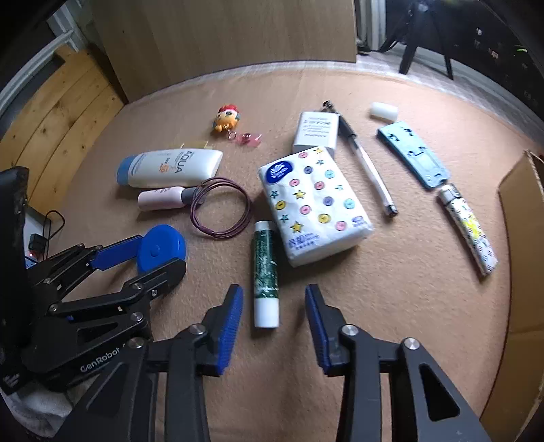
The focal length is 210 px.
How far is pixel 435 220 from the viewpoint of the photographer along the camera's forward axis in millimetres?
130

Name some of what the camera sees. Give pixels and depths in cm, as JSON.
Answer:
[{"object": "green stick", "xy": [266, 269], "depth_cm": 13.1}]

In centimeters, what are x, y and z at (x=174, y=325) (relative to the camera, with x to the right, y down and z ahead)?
(-7.9, 7.2, 14.3)

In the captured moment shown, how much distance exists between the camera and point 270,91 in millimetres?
231

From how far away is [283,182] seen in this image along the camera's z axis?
0.14m

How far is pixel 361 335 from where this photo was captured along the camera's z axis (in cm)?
7.1

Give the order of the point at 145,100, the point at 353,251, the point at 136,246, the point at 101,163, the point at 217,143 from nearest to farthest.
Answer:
the point at 353,251
the point at 136,246
the point at 217,143
the point at 101,163
the point at 145,100

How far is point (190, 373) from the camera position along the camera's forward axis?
2.13 inches

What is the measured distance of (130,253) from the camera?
0.16m

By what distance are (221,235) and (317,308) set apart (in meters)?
0.10

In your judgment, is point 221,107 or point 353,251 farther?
point 221,107

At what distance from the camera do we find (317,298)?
102 millimetres

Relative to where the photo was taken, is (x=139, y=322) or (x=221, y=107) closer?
(x=139, y=322)

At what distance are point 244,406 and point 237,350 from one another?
0.147 ft

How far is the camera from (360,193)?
15.2 centimetres

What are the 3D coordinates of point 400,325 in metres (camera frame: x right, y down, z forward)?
(0.085, 0.060, 0.111)

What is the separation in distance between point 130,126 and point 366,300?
0.47 m

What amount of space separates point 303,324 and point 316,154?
0.12 metres
